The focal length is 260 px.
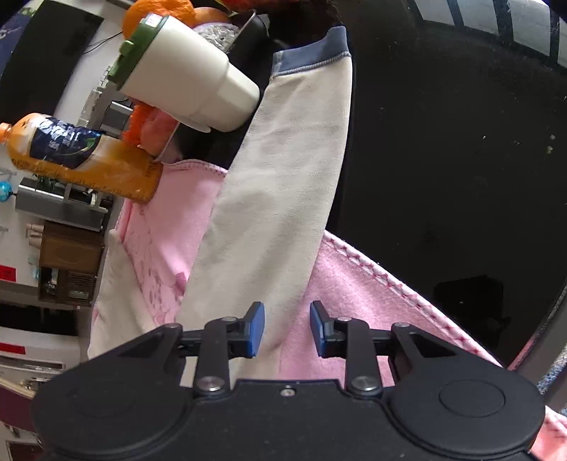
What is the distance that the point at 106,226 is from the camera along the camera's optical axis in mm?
1951

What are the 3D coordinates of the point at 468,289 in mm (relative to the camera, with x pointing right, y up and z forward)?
(90, -22, 110)

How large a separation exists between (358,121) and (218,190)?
0.151 metres

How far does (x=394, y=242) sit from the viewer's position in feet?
0.461

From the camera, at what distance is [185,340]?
8.2 centimetres

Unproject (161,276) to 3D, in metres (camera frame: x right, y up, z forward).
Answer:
(-0.161, -0.040, 0.305)

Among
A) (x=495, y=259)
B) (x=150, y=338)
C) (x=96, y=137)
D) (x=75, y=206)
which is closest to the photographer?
(x=150, y=338)

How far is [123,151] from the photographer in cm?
31.2

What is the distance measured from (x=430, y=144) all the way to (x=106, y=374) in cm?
18.3

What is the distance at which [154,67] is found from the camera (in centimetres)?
16.5

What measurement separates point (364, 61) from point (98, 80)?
2265 mm

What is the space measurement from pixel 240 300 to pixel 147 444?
0.161 m

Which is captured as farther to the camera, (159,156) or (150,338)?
(159,156)

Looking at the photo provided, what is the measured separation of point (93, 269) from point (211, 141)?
7.836ft

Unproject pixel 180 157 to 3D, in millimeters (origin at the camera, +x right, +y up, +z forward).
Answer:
(-143, 114, 313)

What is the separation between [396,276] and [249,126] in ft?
0.673

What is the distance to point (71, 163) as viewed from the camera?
253mm

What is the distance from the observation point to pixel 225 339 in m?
0.078

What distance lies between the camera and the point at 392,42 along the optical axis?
161 millimetres

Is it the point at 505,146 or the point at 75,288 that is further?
the point at 75,288

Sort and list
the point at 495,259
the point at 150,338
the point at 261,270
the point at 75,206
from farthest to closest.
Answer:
the point at 75,206, the point at 261,270, the point at 495,259, the point at 150,338

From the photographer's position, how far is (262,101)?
0.763ft

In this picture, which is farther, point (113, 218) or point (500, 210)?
point (113, 218)
